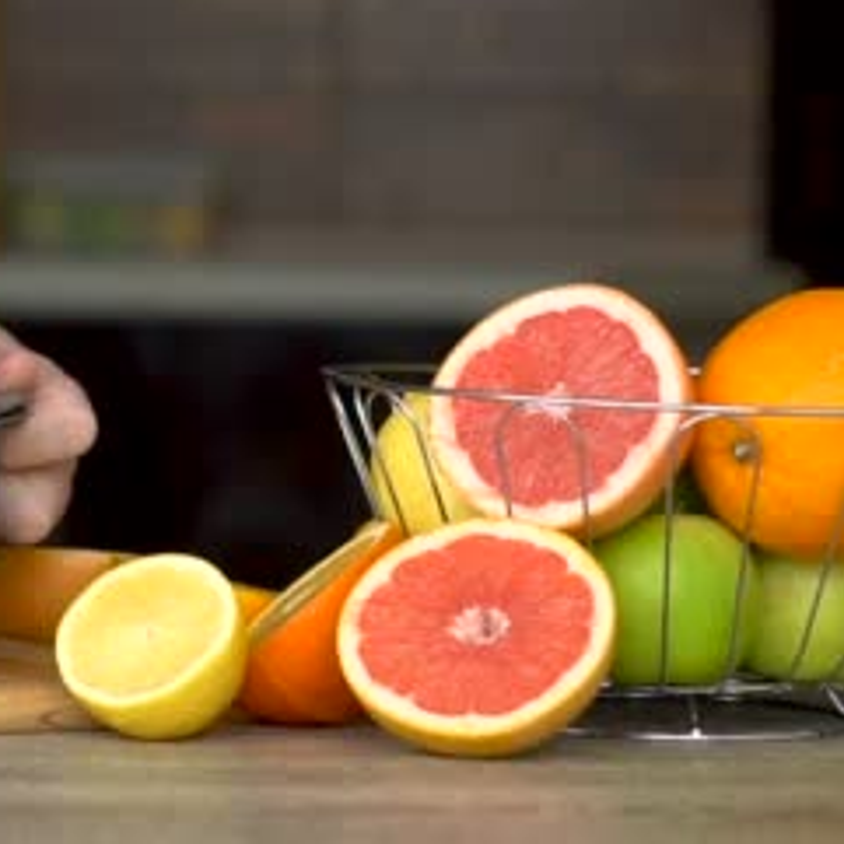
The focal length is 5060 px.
Could you estimate how far the green apple seen at (677, 600) is from the camera?
The camera is separated from the green apple seen at (677, 600) by 5.7 ft.
Which sits in front relative to the camera, the spot at pixel (386, 583) or the spot at pixel (15, 544)?
Of the spot at pixel (15, 544) and the spot at pixel (386, 583), the one nearer the lens is the spot at pixel (386, 583).
Let me check the distance from the spot at pixel (15, 544) to the wire fruit basket seen at (723, 604).
From the spot at pixel (15, 544) to the wire fruit basket seen at (723, 604) it is 1.2 ft.
If I'm looking through this camera, how far away is the wire fruit basket seen at (723, 604)?
Along the camera's viewing axis, the wire fruit basket seen at (723, 604) is 5.7 ft out.
I'd like the distance from the camera to the whole orange seen at (779, 450).
The whole orange seen at (779, 450) appears at a camera distance of 5.7 ft.
Find the depth of the spot at pixel (660, 400).
Seen from the camera, the spot at pixel (660, 400) lies at a depth of 5.8 ft.
Distance of the spot at pixel (320, 667) from the lens?
The distance between the lens and the spot at pixel (320, 667) is 5.8 ft.
